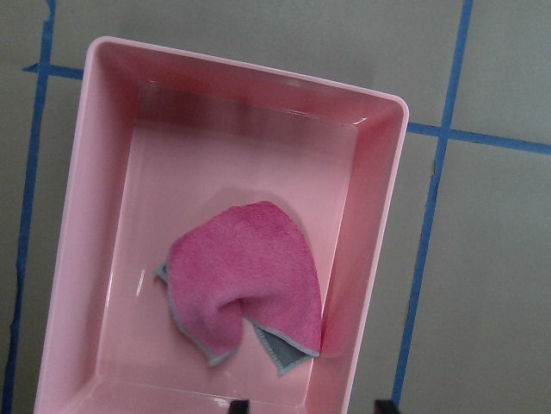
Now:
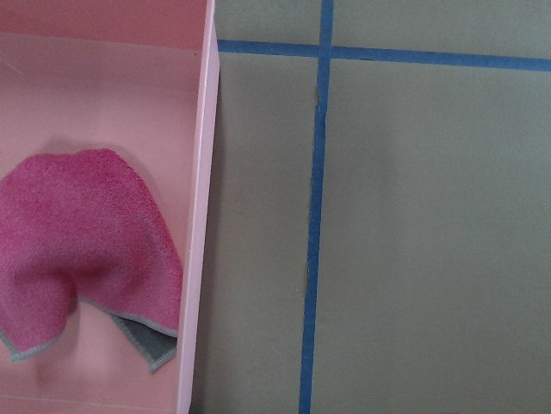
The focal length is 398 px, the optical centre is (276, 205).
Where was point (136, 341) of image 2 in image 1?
[269, 351]
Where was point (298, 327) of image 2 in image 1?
[396, 348]
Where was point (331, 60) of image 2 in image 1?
[448, 140]
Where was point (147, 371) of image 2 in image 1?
[276, 374]
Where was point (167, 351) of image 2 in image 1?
[294, 361]
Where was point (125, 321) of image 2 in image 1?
[262, 334]
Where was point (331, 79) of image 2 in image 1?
[446, 156]
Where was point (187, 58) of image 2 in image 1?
[334, 128]
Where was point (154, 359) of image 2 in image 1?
[283, 366]
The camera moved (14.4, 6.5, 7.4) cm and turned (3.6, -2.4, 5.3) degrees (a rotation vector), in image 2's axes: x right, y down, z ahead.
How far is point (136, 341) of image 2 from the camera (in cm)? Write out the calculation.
Match in image 1: (269, 351)
Lens distortion: small
Corrected for the turn = (269, 351) rotated by (-3.6, 2.4, -5.3) degrees = (301, 379)
Shift in x = 301 − 136 = 165 px
Pixels from centre = 301 − 276 = 25 px
Depth = (focal length × move right − pixels from centre × move ahead) ÷ shift = (398 × 14.4 − 25 × 7.4) ÷ 165 = (5731.2 − 185) ÷ 165 = 5546.2 ÷ 165 = 33.6 cm
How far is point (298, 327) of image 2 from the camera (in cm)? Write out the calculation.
Match in image 1: (396, 348)
Lens distortion: small
Corrected for the turn = (396, 348) rotated by (-3.6, 2.4, -5.3) degrees = (432, 366)
Shift in x = 432 − 298 = 134 px
Pixels from centre = 432 − 276 = 156 px
Depth = (focal length × move right − pixels from centre × move ahead) ÷ shift = (398 × 14.4 − 156 × 7.4) ÷ 134 = (5731.2 − 1154.4) ÷ 134 = 4576.8 ÷ 134 = 34.2 cm
